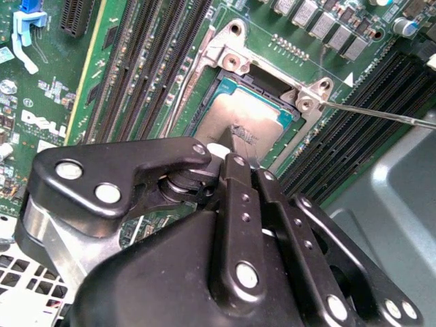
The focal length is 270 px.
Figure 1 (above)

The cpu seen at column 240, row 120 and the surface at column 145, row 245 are 9.8 cm apart.
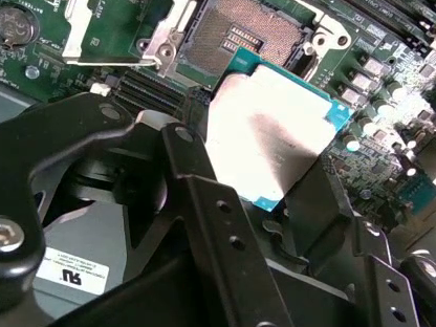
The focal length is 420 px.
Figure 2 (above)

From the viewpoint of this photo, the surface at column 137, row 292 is 6.8 cm away.
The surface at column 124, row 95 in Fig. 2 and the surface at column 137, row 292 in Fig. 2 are 19.5 cm apart.
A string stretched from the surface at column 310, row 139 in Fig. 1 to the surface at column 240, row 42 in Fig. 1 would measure 7.2 cm.
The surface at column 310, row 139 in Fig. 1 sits 16.4 cm from the camera.
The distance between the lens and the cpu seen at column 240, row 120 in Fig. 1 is 14.7 cm.
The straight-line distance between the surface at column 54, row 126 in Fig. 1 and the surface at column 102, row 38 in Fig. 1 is 7.6 cm.
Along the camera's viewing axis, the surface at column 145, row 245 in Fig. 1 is 6.4 cm out.
